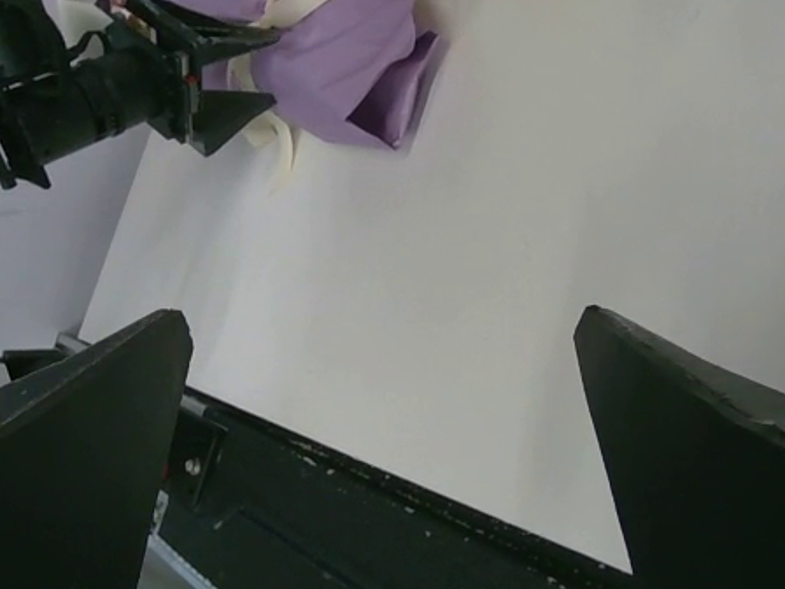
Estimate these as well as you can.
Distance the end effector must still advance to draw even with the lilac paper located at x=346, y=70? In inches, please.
Looks like 12.8 in.

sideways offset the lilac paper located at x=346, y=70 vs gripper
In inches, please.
1.1 in left.

